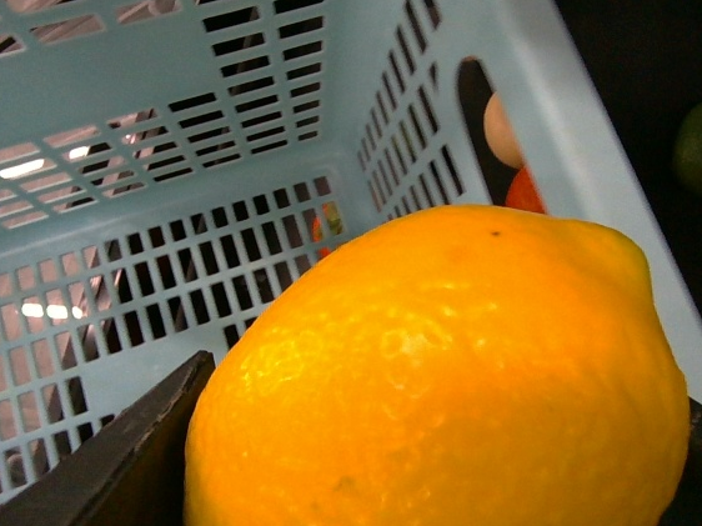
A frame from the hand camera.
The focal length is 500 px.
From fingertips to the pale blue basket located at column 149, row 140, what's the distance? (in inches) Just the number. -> 8.1
